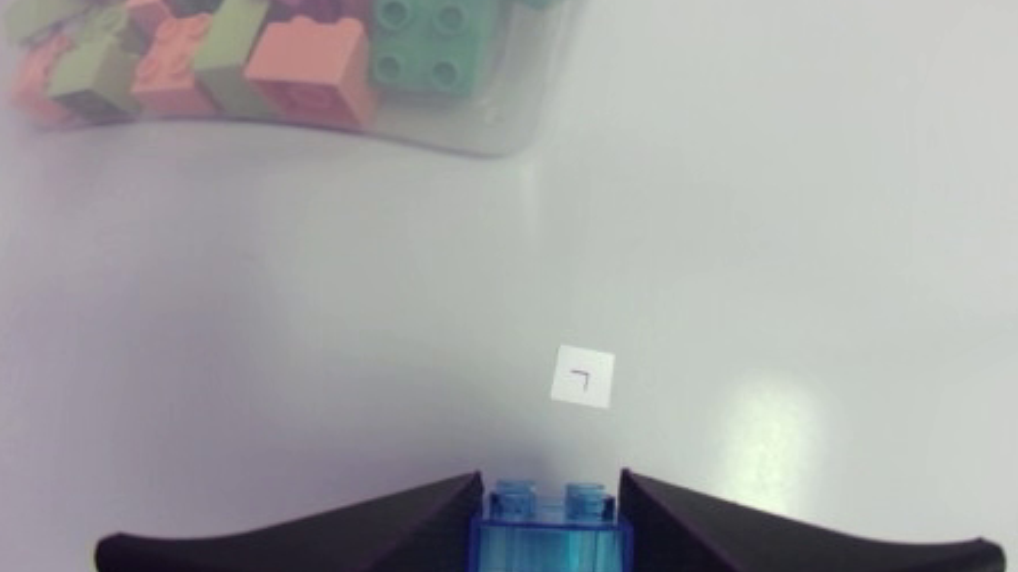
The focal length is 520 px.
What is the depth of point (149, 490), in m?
0.123
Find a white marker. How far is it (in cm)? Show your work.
Pixel: (579, 376)
Edge pixels: (555, 372), (612, 382)
Apparent size = sqrt((612 - 555)^2 + (382 - 372)^2) = 58 px
Real size: about 1.6 cm
Depth = focal length * real size / apparent size = 520 * 1.6 / 58 = 14.3 cm
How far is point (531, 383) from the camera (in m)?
0.139
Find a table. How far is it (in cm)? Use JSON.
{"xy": [879, 307], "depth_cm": 15.3}
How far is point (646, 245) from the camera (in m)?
0.147
